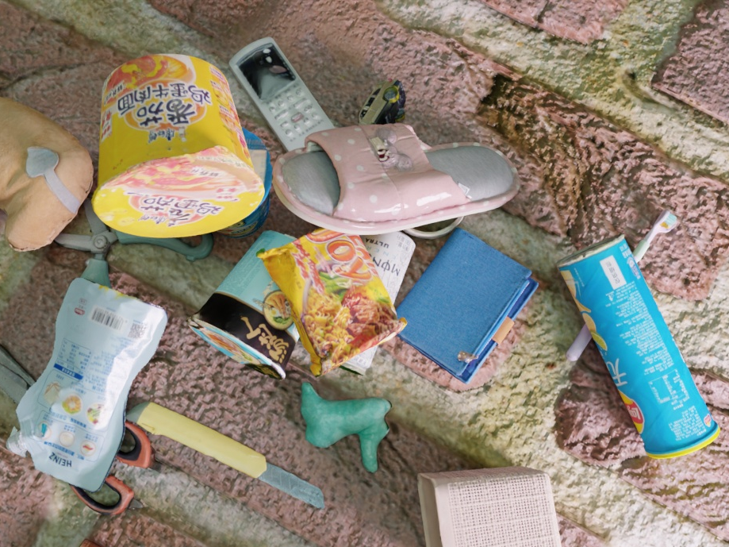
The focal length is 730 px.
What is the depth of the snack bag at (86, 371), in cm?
71.5
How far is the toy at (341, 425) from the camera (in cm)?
72.9
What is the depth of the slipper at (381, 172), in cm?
70.3
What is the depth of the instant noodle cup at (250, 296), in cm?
71.4
